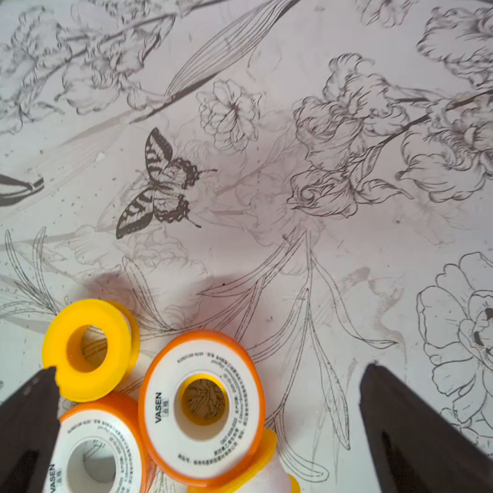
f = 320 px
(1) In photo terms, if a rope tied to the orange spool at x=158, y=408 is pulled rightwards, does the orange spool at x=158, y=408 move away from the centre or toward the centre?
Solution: Toward the centre
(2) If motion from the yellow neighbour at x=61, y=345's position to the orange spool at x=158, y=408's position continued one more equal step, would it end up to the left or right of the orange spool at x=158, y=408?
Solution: Right
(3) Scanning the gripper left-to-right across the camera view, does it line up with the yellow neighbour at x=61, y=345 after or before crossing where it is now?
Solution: Before
